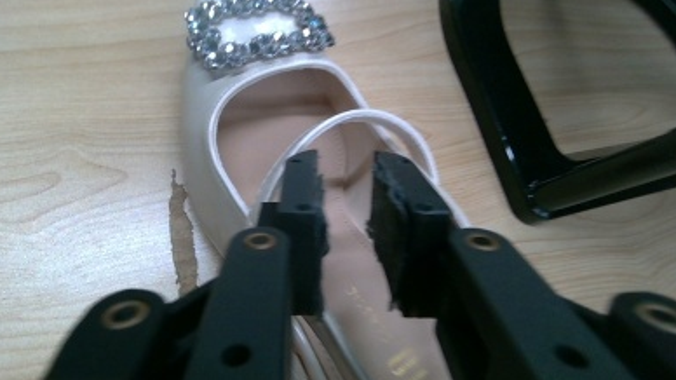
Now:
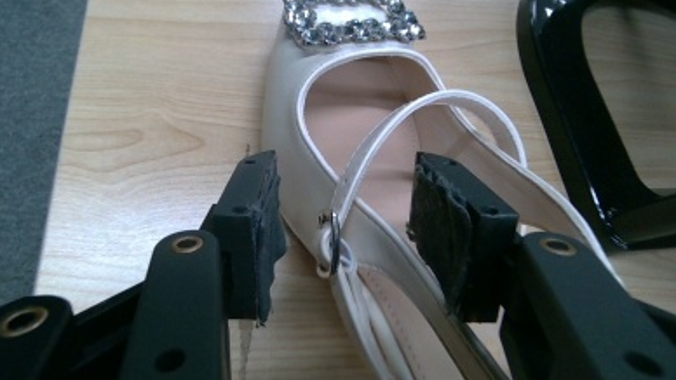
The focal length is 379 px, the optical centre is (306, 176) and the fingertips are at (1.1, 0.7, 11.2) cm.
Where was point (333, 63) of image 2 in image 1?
[241, 85]
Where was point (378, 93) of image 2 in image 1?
[301, 99]
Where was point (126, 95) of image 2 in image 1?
[35, 135]
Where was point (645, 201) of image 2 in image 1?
[562, 169]
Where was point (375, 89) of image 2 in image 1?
[297, 95]
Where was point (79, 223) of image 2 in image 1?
[2, 281]
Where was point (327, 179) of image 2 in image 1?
[235, 207]
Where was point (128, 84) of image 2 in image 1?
[35, 123]
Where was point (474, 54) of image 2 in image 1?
[399, 40]
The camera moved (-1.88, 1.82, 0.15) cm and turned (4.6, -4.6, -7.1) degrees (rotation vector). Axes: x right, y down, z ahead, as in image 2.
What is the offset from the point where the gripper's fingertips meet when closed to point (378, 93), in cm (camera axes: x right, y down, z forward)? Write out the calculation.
In image 1: (301, 99)
Lens distortion: small
Corrected for the turn = (301, 99) rotated by (-4.6, 4.6, 7.1) degrees = (339, 132)
Shift in x = 339 - 378 = -39 px
Pixels from centre = 339 - 306 = 33 px
Depth = (focal length × move right - pixels from centre × move ahead) / shift = (379 × (-1.88) - 33 × 0.15) / (-39) = (-712.52 - 4.95) / (-39) = -717.47 / (-39) = 18.4 cm
Right of the camera = (x - centre x) × depth / focal length = (378 - 306) × 18.4 / 379 = 3.5 cm
Down from the camera = (y - centre y) × depth / focal length = (93 - 176) × 18.4 / 379 = -4.0 cm
From the fingertips = (right, down, depth) - fingertips = (3.5, -4.0, 18.4) - (1.1, 0.7, 11.2) = (2.4, -4.7, 7.2) cm
Between the fingers? no
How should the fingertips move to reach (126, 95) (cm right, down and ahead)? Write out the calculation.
In image 1: (35, 135)
Lens distortion: small
Corrected for the turn = (35, 135) rotated by (-4.6, 4.6, 7.1) degrees = (85, 137)
Shift in y = 137 - 95 = 42 px
Pixels from centre = 137 - 176 = -39 px
Depth = (focal length × move down - pixels from centre × move ahead) / shift = (379 × 1.82 - (-39) × 0.15) / 42 = (689.78 - (-5.85)) / 42 = 695.63 / 42 = 16.6 cm
Right of the camera = (x - centre x) × depth / focal length = (126 - 306) × 16.6 / 379 = -7.9 cm
Down from the camera = (y - centre y) × depth / focal length = (95 - 176) × 16.6 / 379 = -3.5 cm
From the fingertips = (right, down, depth) - fingertips = (-7.9, -3.5, 16.6) - (1.1, 0.7, 11.2) = (-9.0, -4.2, 5.4) cm
Between the fingers? no
